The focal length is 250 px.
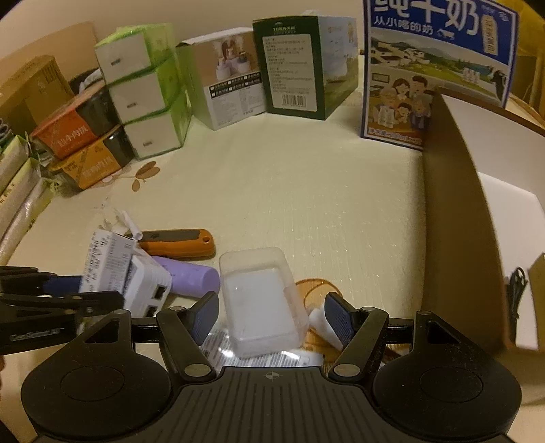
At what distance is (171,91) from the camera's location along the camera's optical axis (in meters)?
0.384

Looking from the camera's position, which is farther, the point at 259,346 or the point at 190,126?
the point at 190,126

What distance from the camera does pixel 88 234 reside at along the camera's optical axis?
31.4 centimetres

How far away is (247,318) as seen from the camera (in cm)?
19.5

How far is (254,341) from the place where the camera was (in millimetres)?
178

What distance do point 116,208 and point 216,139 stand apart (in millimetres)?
212

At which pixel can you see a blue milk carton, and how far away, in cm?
(436, 68), 23.5 cm

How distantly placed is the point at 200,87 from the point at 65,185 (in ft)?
1.303

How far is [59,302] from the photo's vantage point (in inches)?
4.55

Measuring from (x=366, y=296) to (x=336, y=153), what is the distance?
0.751 feet

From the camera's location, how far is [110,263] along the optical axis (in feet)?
0.585

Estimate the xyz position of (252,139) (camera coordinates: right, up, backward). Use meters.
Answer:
(-0.033, 0.165, -0.413)

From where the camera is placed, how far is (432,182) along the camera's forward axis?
247 millimetres

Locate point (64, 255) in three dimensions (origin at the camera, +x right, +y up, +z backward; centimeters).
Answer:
(-31.8, -2.9, -29.4)

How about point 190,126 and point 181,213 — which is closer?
point 181,213

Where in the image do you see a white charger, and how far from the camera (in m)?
[146, 285], 0.192 m

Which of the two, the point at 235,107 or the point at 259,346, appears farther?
the point at 235,107

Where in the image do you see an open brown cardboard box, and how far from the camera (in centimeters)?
(453, 218), 15.5 centimeters

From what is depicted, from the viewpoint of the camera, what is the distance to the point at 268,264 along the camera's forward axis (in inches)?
9.47

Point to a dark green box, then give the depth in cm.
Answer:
[293, 72], 38.7 cm

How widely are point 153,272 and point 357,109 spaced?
48.2 cm

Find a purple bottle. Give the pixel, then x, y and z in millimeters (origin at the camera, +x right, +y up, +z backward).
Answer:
[191,276], at (-70, -35, -211)

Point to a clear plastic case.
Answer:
(262, 300)
